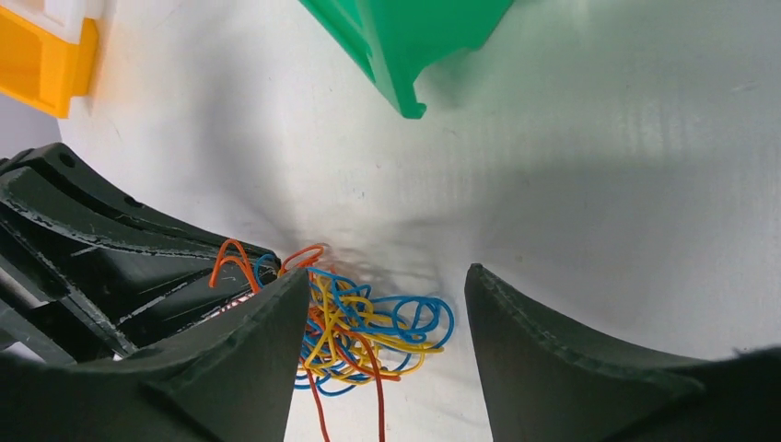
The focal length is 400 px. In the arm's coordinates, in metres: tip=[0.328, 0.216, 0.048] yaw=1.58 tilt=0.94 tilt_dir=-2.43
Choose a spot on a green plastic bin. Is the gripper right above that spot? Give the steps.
Green plastic bin: at (397, 34)
Where the gripper would land: (439, 252)
Offset right in the image ≈ 0.016 m (measured parallel to the ground, though from here the point appears left of the landing spot)
Offset up in the image ≈ 0.079 m
Image right, in the arm's axes = (cos(yaw), sin(yaw)) = (cos(1.58), sin(1.58)) = (-0.009, 1.000)
Image up, in the arm's axes = (-sin(yaw), cos(yaw)) = (-1.000, -0.009)
Move = offset right × image right + offset up × image up = 0.016 × (-0.009, 1.000) + 0.079 × (-1.000, -0.009) = (-0.079, 0.015) m
New position = tip + move = (0.328, 0.216) + (-0.079, 0.015) = (0.249, 0.231) m
Length of the move = √((-0.079)² + 0.015²) = 0.080 m
Lined up (within 0.02 m)? 0.080 ≥ 0.02, so no
